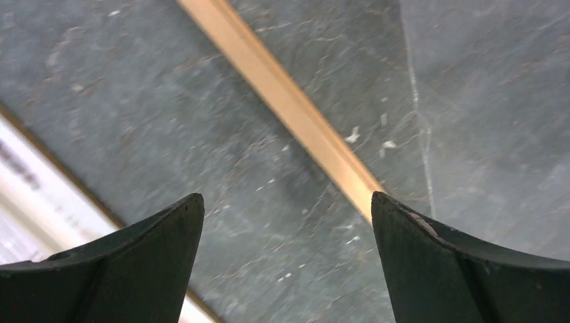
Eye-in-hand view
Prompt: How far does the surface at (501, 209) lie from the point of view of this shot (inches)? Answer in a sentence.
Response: Along the camera's viewing axis, the surface at (501, 209) is 7.9 in out.

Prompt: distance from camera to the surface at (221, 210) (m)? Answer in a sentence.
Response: From where the picture was taken, the surface at (221, 210) is about 0.217 m away.

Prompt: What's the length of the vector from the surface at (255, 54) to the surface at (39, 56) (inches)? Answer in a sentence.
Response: In the real scene, the surface at (255, 54) and the surface at (39, 56) are separated by 6.2 in, point to point.

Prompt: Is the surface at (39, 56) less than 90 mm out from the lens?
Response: No.

